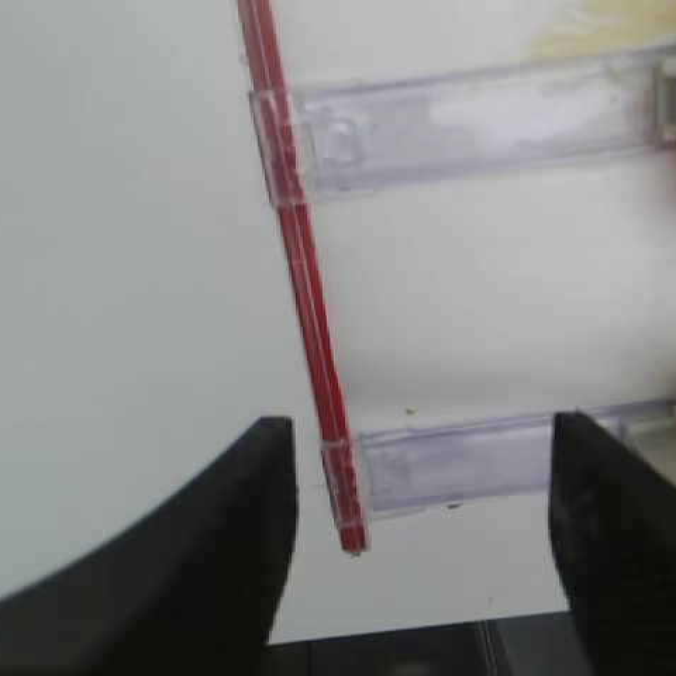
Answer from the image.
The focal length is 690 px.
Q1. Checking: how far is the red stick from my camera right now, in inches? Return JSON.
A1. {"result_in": 9.3}

